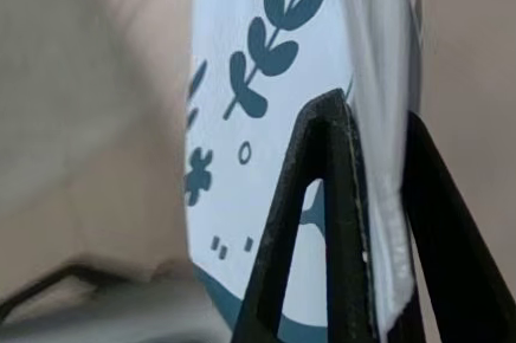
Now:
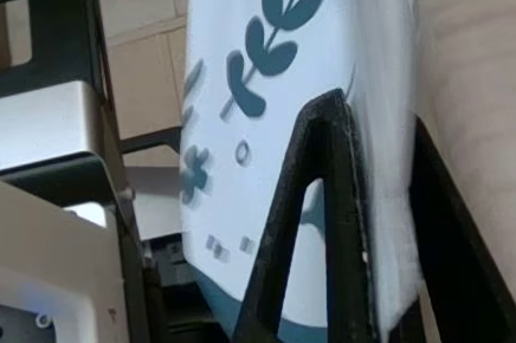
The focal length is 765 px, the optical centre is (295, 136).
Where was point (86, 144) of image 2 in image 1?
out of view
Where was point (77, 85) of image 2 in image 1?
out of view
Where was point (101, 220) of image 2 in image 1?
out of view
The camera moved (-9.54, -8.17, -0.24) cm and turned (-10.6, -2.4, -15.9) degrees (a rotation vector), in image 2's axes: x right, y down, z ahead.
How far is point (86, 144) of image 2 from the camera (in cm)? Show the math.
In image 1: out of view, so can't triangulate
Depth by eye ≈ 49.8 cm
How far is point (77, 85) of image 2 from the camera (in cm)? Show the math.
In image 1: out of view, so can't triangulate
Depth by eye ≈ 51.3 cm
